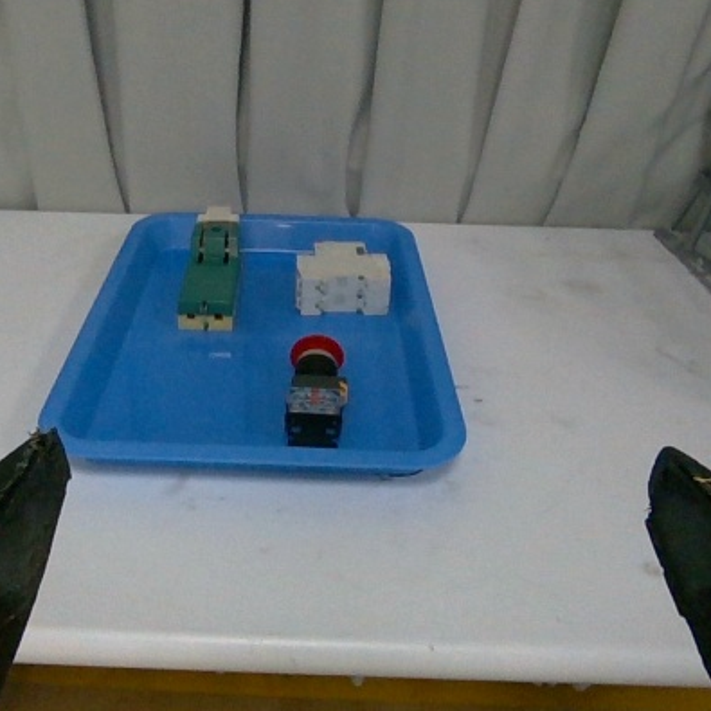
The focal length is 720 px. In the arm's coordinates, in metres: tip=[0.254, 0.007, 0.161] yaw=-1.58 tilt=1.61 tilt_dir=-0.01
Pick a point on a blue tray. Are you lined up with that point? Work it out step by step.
Blue tray: pixel (150, 391)
Spot straight below the gripper: below the picture
Error right in the picture ≈ -0.097 m
Error up in the picture ≈ 0.341 m
Picture right, in the arm's axes = (cos(yaw), sin(yaw)) = (cos(-1.58), sin(-1.58)) = (-0.009, -1.000)
Picture up, in the arm's axes = (-sin(yaw), cos(yaw)) = (1.000, -0.009)
Move = error right × picture right + error up × picture up = -0.097 × (-0.009, -1.000) + 0.341 × (1.000, -0.009) = (0.342, 0.094) m
New position = tip + move = (0.254, 0.007) + (0.342, 0.094) = (0.596, 0.101) m
Distance to move = √(0.342² + 0.094²) = 0.355 m
Lined up (within 0.02 m)? 0.355 ≥ 0.02, so no
